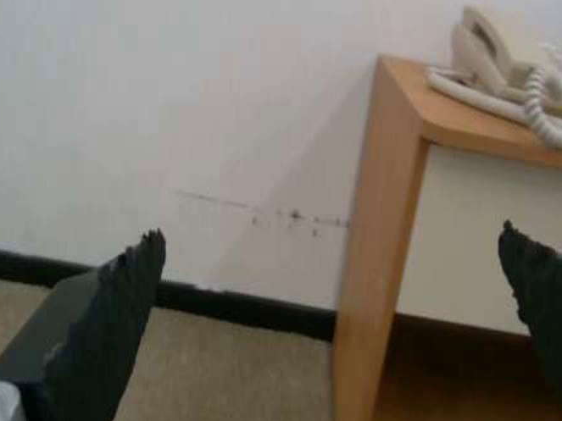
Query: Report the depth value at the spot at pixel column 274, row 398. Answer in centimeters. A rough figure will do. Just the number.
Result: 73
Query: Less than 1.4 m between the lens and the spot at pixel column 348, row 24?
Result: Yes.
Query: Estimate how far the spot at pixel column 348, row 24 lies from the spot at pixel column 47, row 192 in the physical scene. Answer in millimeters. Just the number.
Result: 601
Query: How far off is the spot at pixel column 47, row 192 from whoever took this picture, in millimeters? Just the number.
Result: 807
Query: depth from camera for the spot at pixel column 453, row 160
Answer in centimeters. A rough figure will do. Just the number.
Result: 38
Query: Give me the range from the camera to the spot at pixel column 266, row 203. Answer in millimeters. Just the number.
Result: 778
